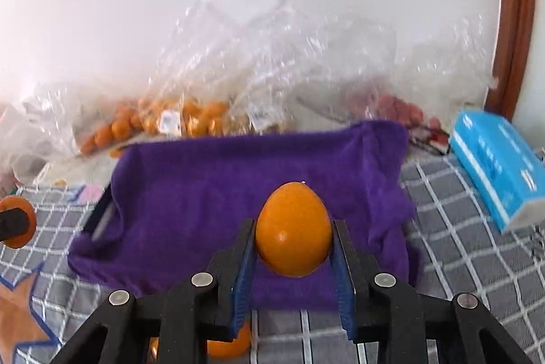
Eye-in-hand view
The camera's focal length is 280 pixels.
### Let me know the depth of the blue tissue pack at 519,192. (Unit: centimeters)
Its depth is about 20.4 cm.

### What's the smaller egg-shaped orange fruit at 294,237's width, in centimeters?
Somewhere near 3.2 cm.

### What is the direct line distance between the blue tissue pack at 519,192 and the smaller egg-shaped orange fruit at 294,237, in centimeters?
It comes to 24.7 cm.

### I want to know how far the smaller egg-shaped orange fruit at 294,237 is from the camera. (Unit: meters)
Depth: 0.096 m.

